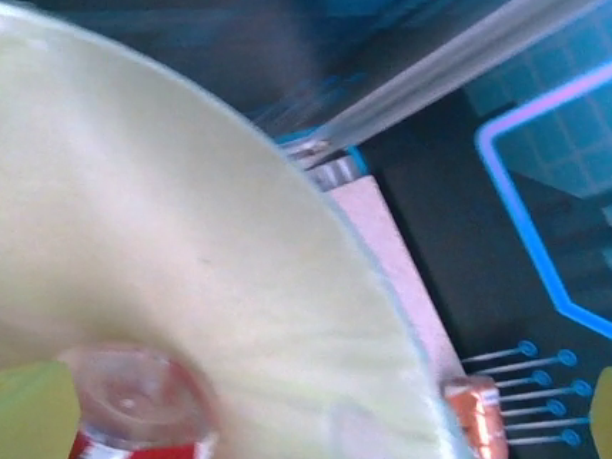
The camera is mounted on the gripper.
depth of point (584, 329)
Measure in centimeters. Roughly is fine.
58

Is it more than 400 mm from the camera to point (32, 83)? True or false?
False.

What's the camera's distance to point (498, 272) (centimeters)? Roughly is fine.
63

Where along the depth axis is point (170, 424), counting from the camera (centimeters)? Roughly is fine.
24

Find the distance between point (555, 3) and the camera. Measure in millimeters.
476

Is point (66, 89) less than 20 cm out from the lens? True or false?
True.

